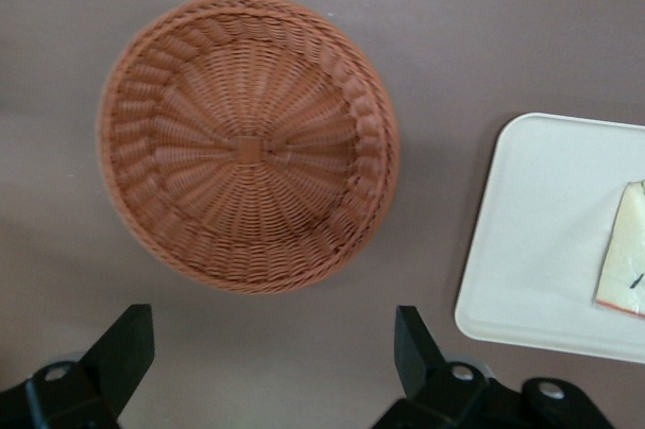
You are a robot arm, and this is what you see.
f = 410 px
Given the gripper's current pointing direction, how far ahead of the fingertips is the tray near [560, 239]?
(1) 22 inches
(2) 11 inches
(3) 5 inches
=> (2) 11 inches
How far must the jaws travel forward to reach the level of the basket near [247, 142]?
(1) 5 inches
(2) 11 inches
(3) 2 inches
(4) 1 inch
=> (2) 11 inches
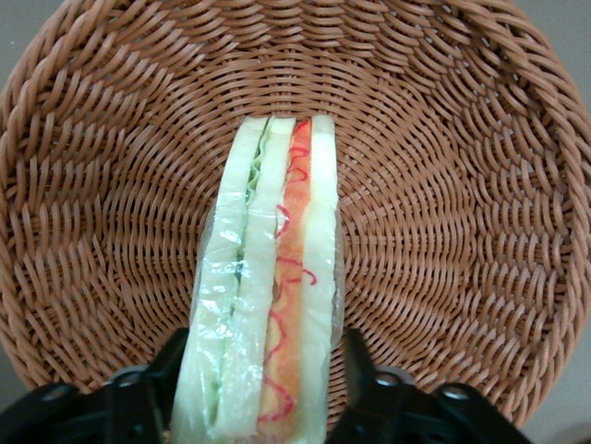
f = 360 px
Given the gripper's current pointing direction, how far ahead of the fingertips is the basket near [480, 231]?
(1) 4 inches
(2) 2 inches
(3) 15 inches
(4) 8 inches
=> (2) 2 inches
